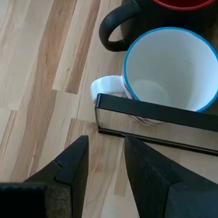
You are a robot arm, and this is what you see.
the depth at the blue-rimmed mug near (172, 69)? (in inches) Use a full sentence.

Relative to the camera, the blue-rimmed mug near (172, 69) sits at a depth of 8.9 in.

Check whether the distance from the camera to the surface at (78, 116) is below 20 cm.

No.

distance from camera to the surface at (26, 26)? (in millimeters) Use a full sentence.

Along the camera's viewing axis, the surface at (26, 26) is 348 mm out.

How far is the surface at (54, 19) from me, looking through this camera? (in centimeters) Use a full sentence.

The z-distance from the camera to the surface at (54, 19) is 35.4 cm.

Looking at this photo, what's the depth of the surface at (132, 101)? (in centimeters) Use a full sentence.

From where the picture was taken, the surface at (132, 101) is about 13.3 cm away.

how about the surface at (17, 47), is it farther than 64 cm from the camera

No.

